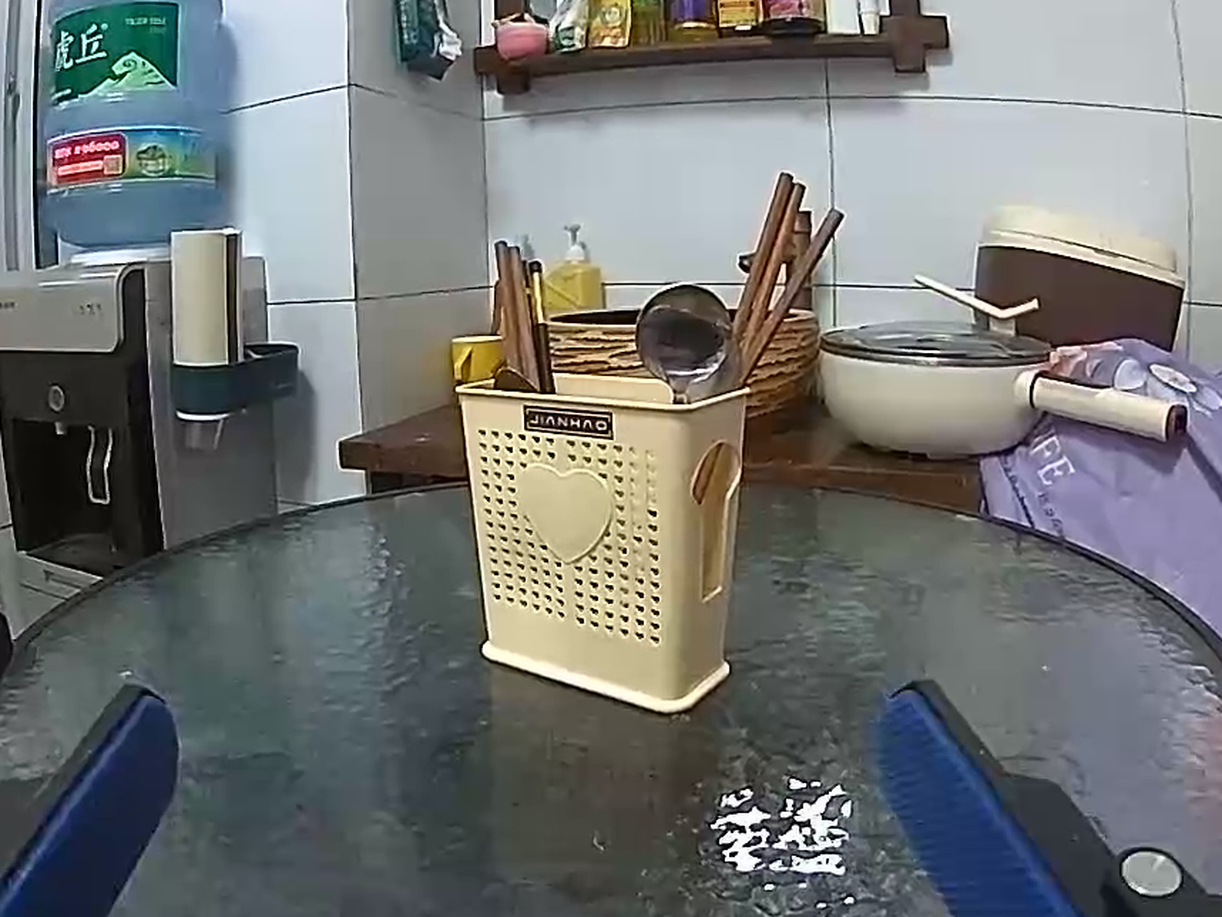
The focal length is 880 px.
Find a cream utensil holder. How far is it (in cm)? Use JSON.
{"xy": [598, 487], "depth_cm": 42.0}
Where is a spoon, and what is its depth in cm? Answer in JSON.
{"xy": [685, 328], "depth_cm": 41.3}
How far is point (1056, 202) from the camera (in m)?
1.136
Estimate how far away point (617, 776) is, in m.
0.369
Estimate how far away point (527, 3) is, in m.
1.415
